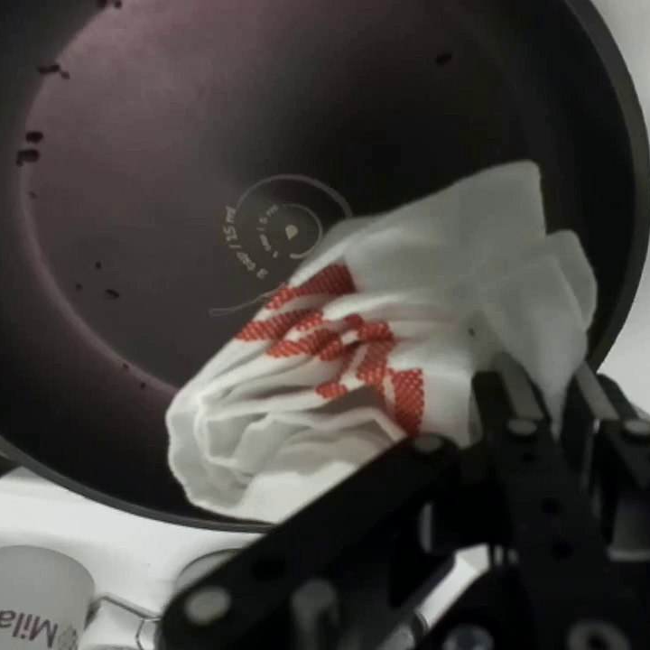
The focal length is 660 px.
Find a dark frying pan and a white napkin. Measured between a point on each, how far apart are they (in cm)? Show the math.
Dark frying pan: pixel (84, 136), depth ≈ 27.9 cm
White napkin: pixel (433, 285), depth ≈ 16.8 cm
Difference across the image ≈ 16.0 cm
Depth difference = 27.9 − 16.8 = 11.1 cm
Distance = √(difference across the image² + depth difference²) = √(16.0² + 11.1²) = 19.5 cm
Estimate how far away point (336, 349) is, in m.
0.169
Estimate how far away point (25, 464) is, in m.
0.299
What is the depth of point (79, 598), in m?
0.436
